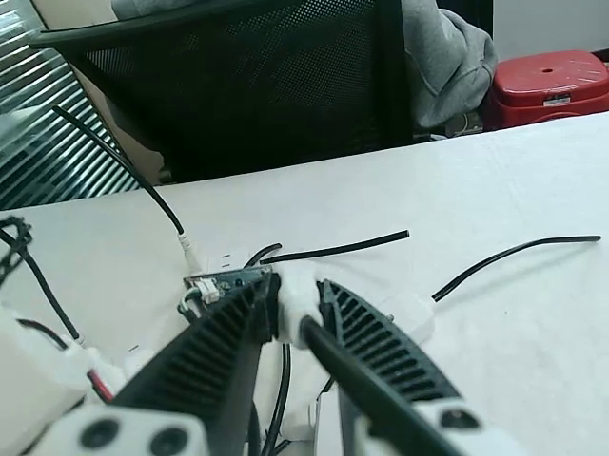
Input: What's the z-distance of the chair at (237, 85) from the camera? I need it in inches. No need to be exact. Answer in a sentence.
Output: In camera coordinates, the chair at (237, 85) has a depth of 21 inches.
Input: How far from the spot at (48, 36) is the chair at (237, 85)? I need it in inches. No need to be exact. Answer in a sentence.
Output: distance from the chair at (237, 85) to the spot at (48, 36) is roughly 9 inches
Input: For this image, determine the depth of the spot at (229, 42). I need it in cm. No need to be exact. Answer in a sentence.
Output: In this image, the depth of the spot at (229, 42) is roughly 49 centimeters.
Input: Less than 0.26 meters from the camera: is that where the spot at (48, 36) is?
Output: no
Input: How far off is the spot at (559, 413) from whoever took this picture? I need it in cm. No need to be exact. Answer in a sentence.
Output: The camera is separated from the spot at (559, 413) by 22 centimeters.
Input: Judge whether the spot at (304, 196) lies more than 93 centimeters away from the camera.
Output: no
